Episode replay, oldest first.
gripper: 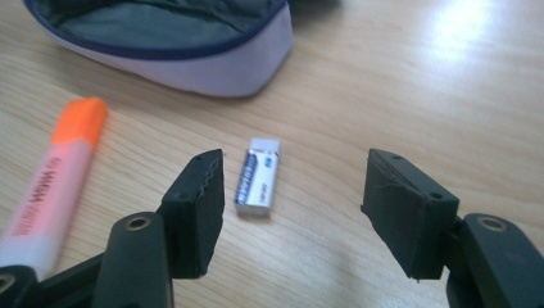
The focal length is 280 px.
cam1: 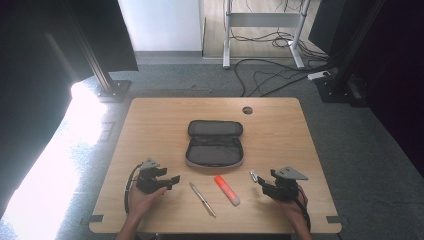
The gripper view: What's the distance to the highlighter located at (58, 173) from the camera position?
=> 5.9 inches.
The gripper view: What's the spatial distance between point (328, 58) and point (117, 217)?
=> 7.3 inches.
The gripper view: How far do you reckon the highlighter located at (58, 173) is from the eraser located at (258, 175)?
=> 4.3 inches.
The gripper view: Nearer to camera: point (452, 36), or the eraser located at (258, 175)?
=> The eraser located at (258, 175).
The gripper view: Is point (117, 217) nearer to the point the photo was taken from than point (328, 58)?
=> Yes.
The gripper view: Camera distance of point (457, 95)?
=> 7.5 inches.
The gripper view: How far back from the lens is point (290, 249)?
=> 5.2 inches.
